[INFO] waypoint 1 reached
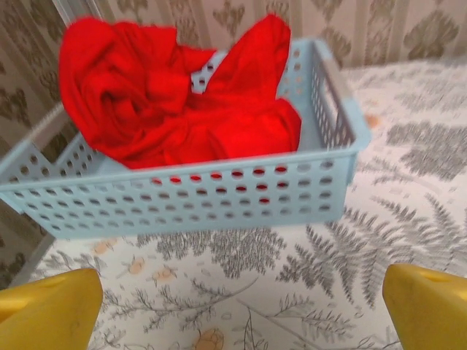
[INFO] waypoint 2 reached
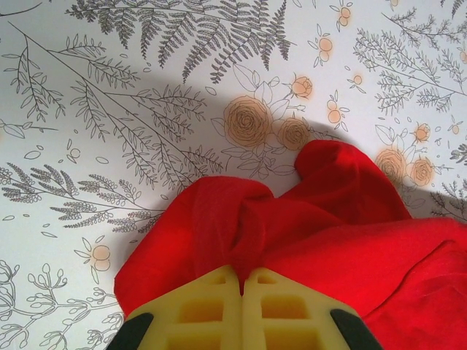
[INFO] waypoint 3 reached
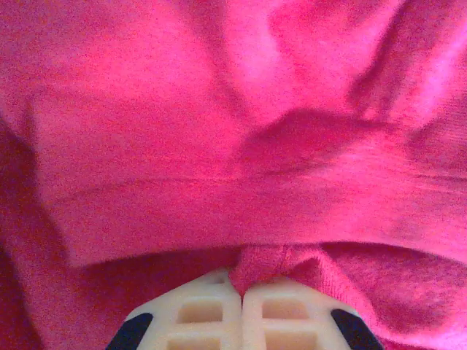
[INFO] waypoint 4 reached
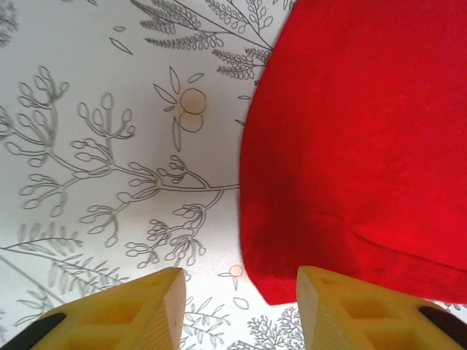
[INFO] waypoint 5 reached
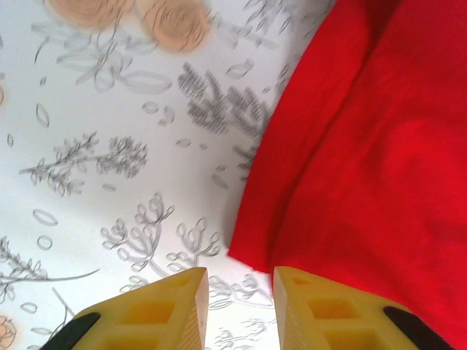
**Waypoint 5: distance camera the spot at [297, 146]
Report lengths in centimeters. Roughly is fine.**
13 centimetres

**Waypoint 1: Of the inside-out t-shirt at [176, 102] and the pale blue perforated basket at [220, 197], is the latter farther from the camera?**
nope

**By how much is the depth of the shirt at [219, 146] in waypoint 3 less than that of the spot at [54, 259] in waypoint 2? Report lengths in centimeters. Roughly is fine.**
8 centimetres

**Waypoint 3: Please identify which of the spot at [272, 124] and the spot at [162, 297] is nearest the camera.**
the spot at [162, 297]

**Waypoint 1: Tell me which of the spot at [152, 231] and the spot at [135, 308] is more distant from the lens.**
the spot at [152, 231]

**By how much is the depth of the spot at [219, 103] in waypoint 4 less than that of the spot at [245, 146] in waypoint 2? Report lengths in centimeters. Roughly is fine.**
10 centimetres

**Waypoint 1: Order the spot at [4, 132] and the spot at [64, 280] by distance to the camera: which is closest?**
the spot at [64, 280]

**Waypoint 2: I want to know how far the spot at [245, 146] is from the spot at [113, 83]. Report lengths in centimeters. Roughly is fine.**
10 centimetres

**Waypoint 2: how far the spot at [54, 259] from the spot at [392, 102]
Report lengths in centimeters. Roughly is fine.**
30 centimetres

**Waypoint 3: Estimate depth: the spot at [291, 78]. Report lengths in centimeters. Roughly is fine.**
11 centimetres

